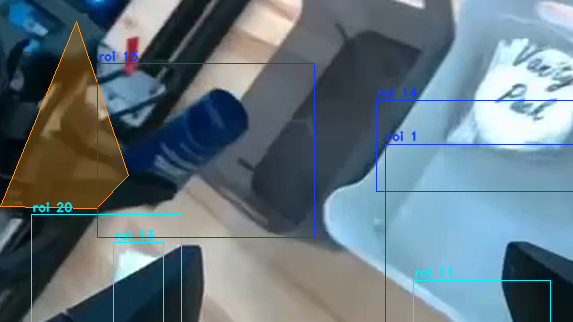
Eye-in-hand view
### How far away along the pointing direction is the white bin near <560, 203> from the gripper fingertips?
21.3 cm

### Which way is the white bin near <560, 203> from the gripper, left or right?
Right

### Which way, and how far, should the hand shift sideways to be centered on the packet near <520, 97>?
12.0 cm right

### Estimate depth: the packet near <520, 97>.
33.5 cm

